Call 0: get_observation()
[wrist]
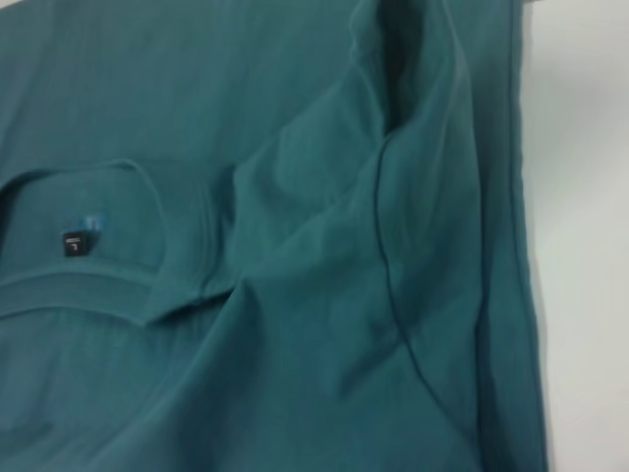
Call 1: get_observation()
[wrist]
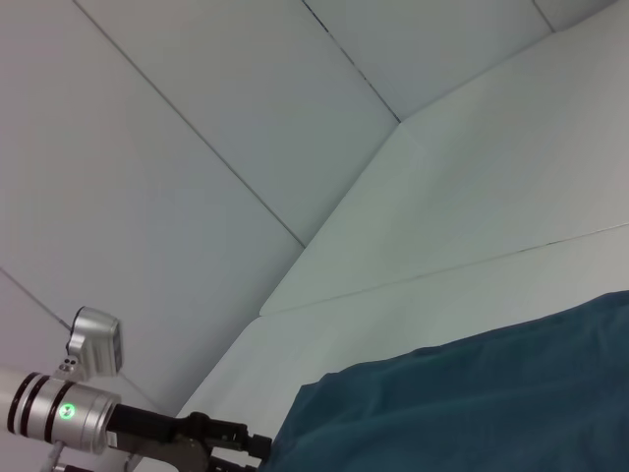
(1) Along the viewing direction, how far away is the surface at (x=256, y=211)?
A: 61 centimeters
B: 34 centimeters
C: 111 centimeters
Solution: C: 111 centimeters
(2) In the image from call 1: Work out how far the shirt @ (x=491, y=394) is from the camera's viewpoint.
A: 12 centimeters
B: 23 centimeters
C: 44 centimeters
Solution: C: 44 centimeters
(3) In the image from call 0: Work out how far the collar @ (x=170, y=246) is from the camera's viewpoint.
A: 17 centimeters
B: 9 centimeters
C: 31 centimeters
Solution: C: 31 centimeters
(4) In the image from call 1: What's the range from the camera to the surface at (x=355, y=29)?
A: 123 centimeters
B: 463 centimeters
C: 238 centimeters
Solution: A: 123 centimeters
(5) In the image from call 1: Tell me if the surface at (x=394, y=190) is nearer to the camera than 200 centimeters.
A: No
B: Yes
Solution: B: Yes
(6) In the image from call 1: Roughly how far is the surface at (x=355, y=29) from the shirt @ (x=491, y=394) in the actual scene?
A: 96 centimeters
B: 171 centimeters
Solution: A: 96 centimeters
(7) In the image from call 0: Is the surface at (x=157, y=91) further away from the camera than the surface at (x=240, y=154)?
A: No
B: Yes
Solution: B: Yes
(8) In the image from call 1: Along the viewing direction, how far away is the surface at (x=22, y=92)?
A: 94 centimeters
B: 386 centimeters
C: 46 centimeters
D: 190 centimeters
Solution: A: 94 centimeters
